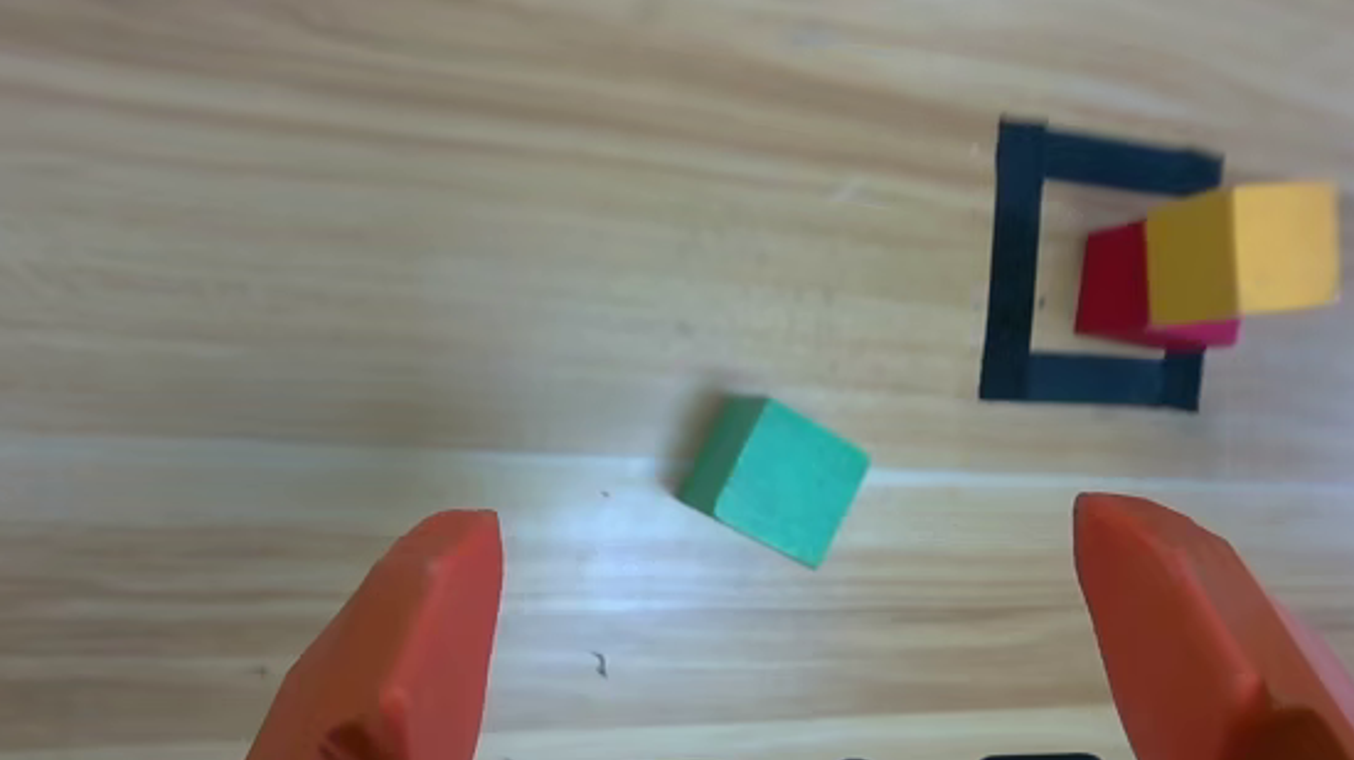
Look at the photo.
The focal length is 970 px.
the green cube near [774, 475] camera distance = 0.294 m
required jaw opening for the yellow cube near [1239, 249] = 0.038 m
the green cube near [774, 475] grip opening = 0.051 m
